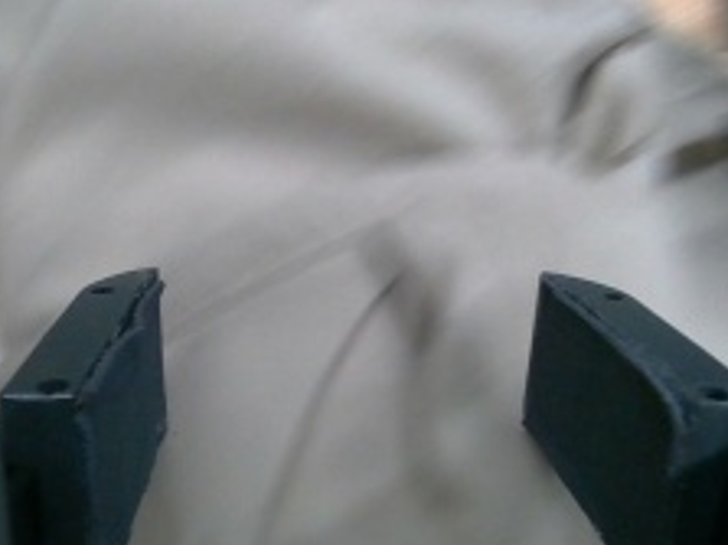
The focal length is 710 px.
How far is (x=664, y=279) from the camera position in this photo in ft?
0.634

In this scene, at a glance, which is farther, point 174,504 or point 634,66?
point 634,66

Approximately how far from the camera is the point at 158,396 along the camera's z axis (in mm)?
101

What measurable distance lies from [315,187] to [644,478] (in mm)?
116

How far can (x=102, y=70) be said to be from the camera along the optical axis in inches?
6.88

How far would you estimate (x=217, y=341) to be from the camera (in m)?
0.152

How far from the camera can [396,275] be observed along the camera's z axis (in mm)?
171

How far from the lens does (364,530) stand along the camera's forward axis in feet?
0.428

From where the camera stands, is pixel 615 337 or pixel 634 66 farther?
pixel 634 66

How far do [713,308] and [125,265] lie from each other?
148 millimetres

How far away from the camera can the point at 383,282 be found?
0.170 meters

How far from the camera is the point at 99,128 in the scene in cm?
16.9

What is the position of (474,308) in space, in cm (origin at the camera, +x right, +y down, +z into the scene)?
(2.5, 0.9, 17.1)

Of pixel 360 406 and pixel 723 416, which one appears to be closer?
pixel 723 416

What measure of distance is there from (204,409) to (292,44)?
10.5 cm

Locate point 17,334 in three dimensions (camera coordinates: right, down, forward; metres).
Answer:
(-0.073, 0.013, 0.142)

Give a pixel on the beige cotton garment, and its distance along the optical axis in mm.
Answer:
(305, 200), 175 mm

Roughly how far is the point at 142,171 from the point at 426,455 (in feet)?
0.305
